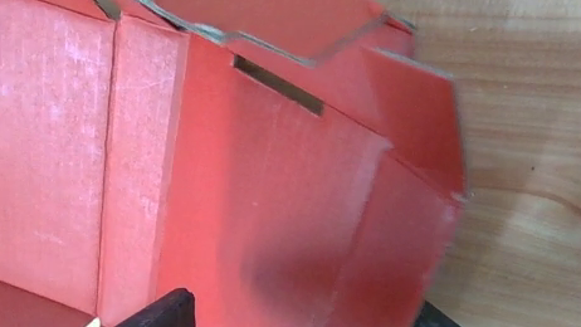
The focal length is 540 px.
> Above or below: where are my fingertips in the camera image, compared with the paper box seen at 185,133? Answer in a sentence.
In the camera image, the fingertips are below the paper box seen at 185,133.
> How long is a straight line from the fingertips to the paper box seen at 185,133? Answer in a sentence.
The fingertips are 6.5cm from the paper box seen at 185,133.
